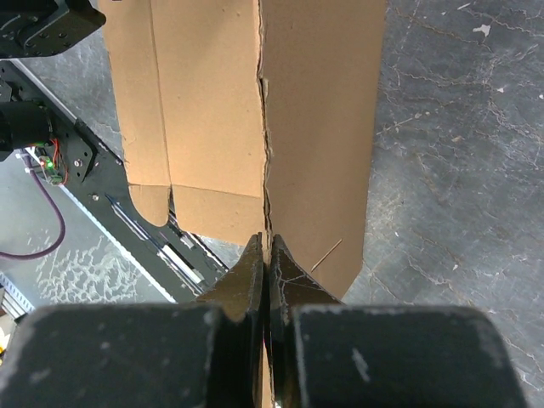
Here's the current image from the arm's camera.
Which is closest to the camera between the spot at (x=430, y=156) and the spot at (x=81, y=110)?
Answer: The spot at (x=430, y=156)
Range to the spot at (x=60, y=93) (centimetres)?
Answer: 45.1 cm
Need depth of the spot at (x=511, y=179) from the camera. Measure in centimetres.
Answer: 26.5 cm
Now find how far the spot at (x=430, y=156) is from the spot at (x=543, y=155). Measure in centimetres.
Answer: 7.9 cm
